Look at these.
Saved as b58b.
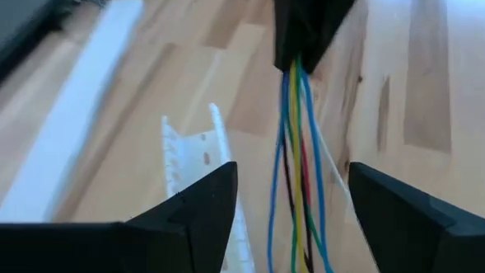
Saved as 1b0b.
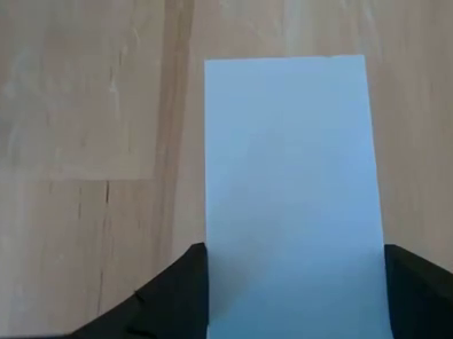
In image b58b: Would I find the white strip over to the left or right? Left
